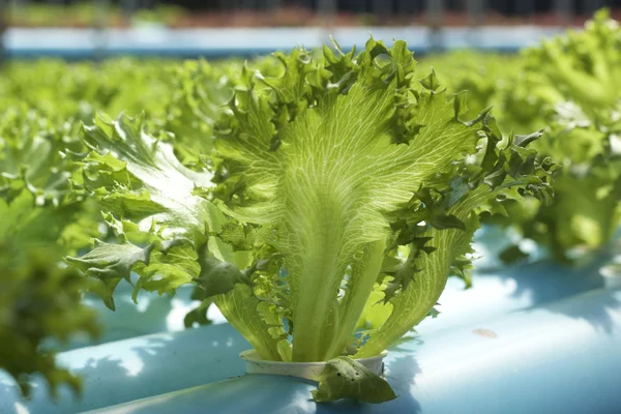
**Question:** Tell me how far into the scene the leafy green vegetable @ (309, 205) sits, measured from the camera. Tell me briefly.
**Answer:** The distance from the camera to the leafy green vegetable @ (309, 205) is 56 cm.

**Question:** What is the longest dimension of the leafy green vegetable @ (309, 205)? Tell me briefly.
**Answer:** The actual length of the leafy green vegetable @ (309, 205) is close to 20 cm.

